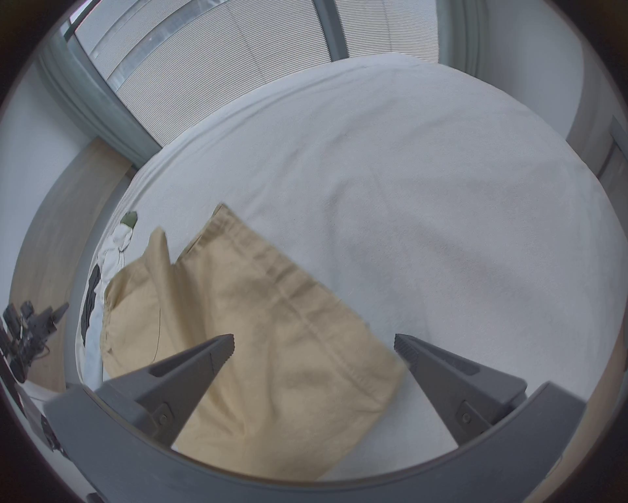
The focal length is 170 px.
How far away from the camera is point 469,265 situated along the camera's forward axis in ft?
0.329

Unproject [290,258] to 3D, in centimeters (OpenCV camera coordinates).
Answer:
(-2.0, 0.6, 14.7)

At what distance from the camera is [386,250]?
0.125 metres

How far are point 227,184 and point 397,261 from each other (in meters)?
0.257

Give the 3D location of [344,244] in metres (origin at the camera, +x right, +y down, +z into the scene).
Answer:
(0.026, -0.006, 0.137)

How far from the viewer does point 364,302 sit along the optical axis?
0.116 m

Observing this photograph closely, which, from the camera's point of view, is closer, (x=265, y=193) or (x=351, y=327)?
(x=351, y=327)

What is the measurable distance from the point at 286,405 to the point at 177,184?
480 millimetres

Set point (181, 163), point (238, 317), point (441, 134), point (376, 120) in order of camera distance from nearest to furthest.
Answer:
point (238, 317), point (441, 134), point (376, 120), point (181, 163)

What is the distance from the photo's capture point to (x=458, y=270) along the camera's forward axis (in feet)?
0.335

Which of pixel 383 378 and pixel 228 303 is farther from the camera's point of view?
pixel 228 303

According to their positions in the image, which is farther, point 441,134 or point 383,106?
point 383,106

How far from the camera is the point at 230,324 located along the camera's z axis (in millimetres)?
139

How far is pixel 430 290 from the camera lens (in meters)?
0.104

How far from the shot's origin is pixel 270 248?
0.158 metres

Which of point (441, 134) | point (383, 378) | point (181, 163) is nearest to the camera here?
point (383, 378)

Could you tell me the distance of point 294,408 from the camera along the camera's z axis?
91 millimetres

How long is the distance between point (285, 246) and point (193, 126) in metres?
1.095

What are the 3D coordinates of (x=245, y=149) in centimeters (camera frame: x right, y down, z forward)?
(-12.9, -19.3, 27.7)

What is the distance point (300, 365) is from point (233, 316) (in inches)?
2.98

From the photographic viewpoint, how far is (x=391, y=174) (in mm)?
154

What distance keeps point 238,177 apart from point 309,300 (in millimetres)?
219

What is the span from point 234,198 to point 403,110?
0.302m
